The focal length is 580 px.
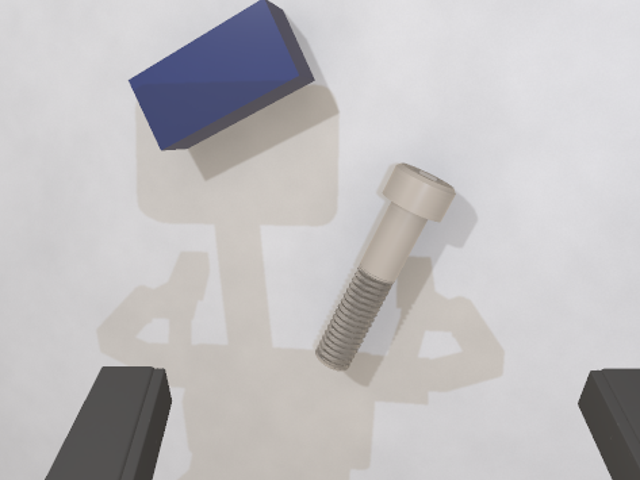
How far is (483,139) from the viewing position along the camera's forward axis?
279 millimetres

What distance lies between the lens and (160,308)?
0.340 meters

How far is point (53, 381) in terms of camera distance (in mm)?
370

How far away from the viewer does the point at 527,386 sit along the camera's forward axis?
296mm

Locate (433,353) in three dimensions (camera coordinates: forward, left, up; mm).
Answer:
(304, -59, -59)

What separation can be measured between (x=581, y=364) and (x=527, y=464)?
0.060 meters

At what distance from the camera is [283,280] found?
0.318 metres

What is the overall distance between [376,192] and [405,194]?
3.5 centimetres

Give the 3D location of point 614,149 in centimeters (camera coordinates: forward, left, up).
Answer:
(26.6, -13.3, 4.1)

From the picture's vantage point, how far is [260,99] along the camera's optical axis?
0.278 meters

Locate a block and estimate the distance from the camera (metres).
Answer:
[222, 77], 0.275 metres

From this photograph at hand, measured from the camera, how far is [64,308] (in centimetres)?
35.8

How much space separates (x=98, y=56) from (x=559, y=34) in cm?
24.1

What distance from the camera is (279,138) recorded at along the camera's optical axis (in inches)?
11.95

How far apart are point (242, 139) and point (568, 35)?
6.48 inches

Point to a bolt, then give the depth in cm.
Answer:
[383,260], 27.6 cm
